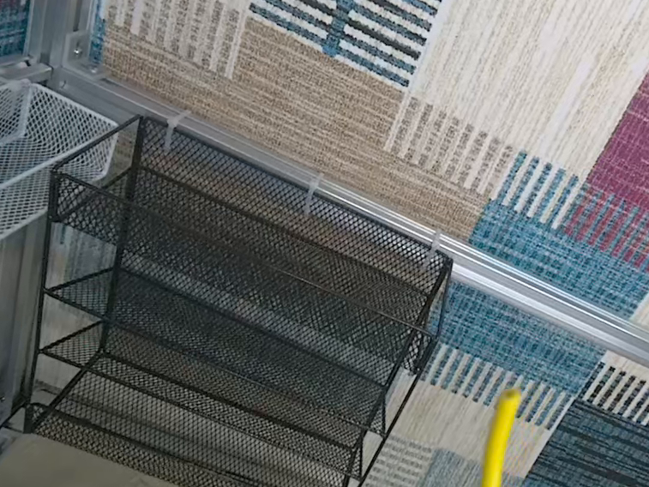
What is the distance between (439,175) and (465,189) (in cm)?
3.1

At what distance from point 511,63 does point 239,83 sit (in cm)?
26.5

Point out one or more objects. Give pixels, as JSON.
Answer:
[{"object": "yellow wire", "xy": [489, 471]}, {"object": "black mesh rack", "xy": [225, 336]}]

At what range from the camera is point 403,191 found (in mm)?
610

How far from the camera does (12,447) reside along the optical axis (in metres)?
0.756

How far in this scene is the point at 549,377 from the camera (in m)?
0.676

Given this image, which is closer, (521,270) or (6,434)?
(521,270)

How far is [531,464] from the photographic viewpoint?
0.740 metres

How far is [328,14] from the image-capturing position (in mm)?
547

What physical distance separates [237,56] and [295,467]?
43.6 centimetres

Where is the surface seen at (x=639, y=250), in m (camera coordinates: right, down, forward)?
(0.340, 0.008, 0.564)

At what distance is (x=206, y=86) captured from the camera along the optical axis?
0.613m

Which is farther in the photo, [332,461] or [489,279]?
[332,461]

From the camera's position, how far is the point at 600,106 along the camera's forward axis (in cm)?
50.8

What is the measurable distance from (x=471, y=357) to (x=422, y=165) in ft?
0.794

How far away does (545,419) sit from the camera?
704 mm

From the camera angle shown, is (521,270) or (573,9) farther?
(521,270)

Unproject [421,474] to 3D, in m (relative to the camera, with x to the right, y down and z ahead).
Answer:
(0.136, 0.294, 0.783)
